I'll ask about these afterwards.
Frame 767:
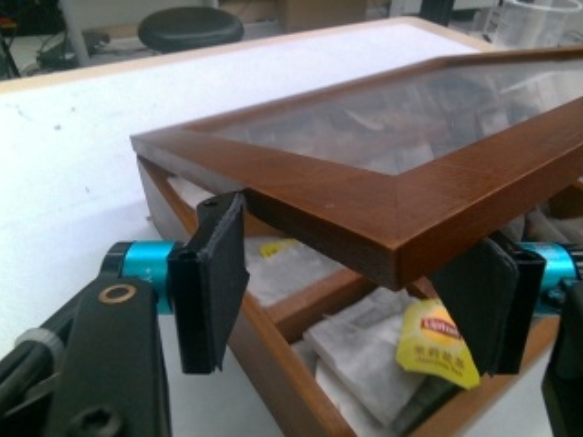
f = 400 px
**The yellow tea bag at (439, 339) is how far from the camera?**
about 0.133 m

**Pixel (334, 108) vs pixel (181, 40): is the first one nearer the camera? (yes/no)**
yes

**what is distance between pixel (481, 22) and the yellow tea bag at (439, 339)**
about 2.916 m

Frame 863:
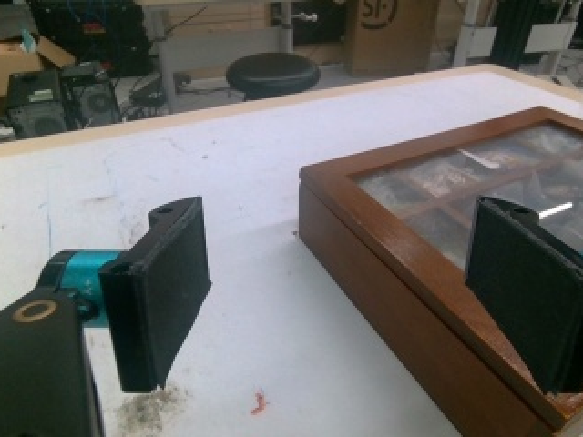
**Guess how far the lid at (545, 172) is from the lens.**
about 0.280 m

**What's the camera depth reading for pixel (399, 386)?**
about 0.207 m

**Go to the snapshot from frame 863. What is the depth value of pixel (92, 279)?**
about 0.078 m

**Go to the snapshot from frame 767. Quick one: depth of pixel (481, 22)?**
about 2.473 m

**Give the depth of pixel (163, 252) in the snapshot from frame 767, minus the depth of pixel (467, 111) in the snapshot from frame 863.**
-0.429 m

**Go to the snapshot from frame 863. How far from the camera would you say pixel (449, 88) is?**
about 0.583 m

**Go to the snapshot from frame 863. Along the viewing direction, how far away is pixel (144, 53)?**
about 2.555 m

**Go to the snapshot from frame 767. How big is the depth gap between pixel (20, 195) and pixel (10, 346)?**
about 0.083 m

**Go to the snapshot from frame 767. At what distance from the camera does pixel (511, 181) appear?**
about 0.084 m

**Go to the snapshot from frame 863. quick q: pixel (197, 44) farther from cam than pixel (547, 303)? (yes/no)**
yes

